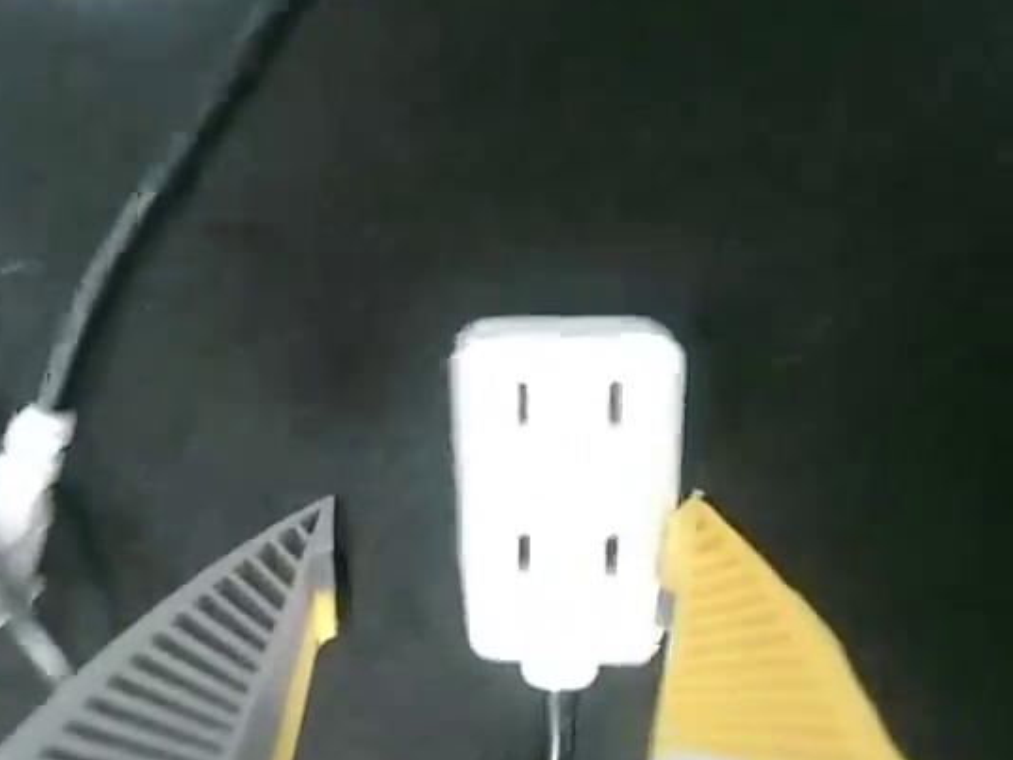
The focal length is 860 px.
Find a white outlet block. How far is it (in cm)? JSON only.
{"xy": [566, 491], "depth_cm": 11.8}
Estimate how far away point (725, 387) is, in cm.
12.9
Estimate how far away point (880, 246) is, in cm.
12.1
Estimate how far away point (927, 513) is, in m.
0.129
